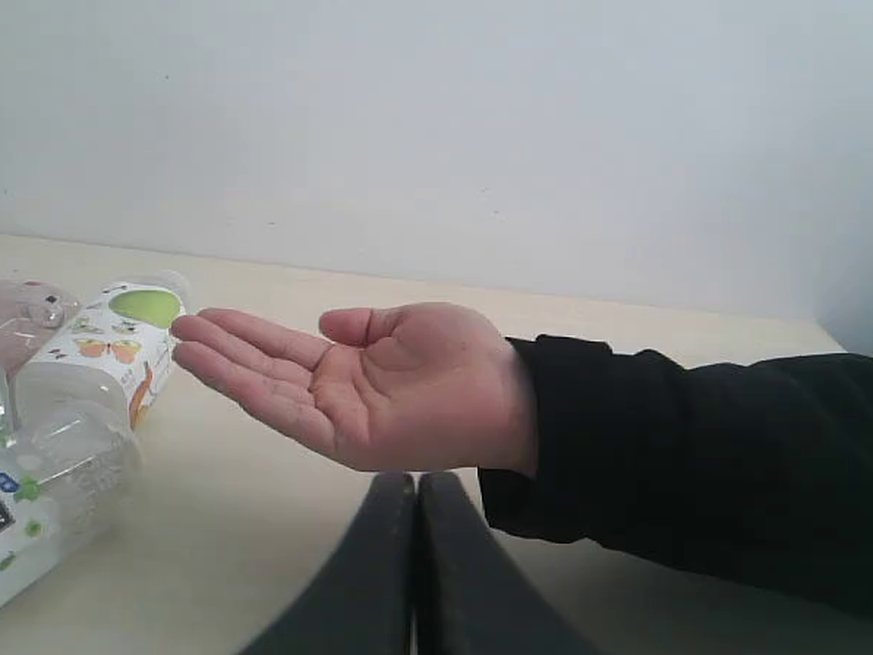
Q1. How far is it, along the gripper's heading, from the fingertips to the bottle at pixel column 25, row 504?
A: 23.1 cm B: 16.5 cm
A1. B

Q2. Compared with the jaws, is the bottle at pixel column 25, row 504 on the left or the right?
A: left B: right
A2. A

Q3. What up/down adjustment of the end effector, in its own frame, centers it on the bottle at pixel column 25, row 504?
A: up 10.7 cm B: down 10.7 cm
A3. B

